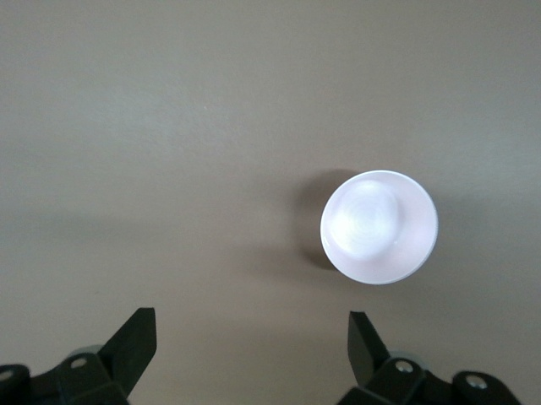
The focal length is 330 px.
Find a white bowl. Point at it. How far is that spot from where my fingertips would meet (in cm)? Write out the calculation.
Where the fingertips would meet: pixel (252, 329), depth ~ 16.4 cm
White bowl: pixel (380, 215), depth ~ 37.0 cm
Ahead = object depth - fingertip depth = 37.0 - 16.4 = 20.6 cm
Right of the fingertips ~ 13.2 cm
Down from the fingertips ~ -5.2 cm
Distance = sqrt(ahead**2 + right**2 + down**2) = sqrt(20.6**2 + 13.2**2 + (-5.2)**2) = 25.0 cm
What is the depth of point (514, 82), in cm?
35.4
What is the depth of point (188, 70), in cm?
35.5
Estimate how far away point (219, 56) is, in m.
0.353
